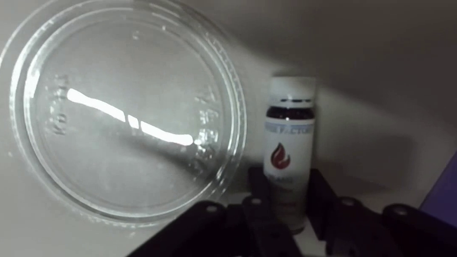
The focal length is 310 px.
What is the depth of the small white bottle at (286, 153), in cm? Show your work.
Real size ≈ 2.5 cm
Endpoints: (263, 152), (313, 156)
Size in pixels = √((313 - 263)² + (156 - 152)²) = 50 px
Depth = focal length × real size / size in pixels = 310 × 2.5 / 50 = 15.5 cm
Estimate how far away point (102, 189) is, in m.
0.174
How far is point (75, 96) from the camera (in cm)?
16.1
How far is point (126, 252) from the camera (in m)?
0.183
